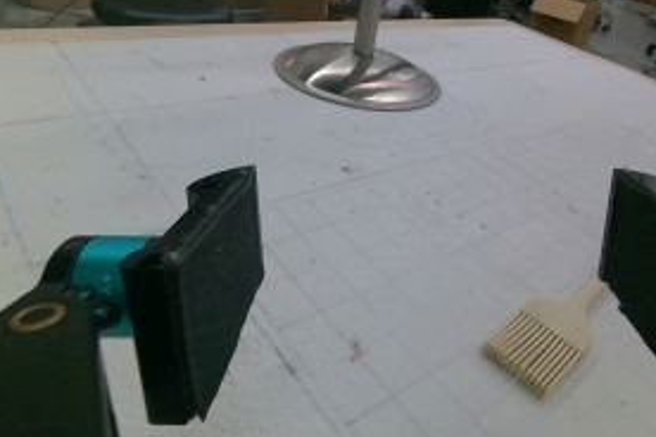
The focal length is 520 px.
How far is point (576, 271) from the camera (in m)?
0.28
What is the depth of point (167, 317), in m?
0.07
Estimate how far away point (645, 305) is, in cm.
9.0
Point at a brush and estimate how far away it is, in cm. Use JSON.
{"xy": [540, 343], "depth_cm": 22.4}
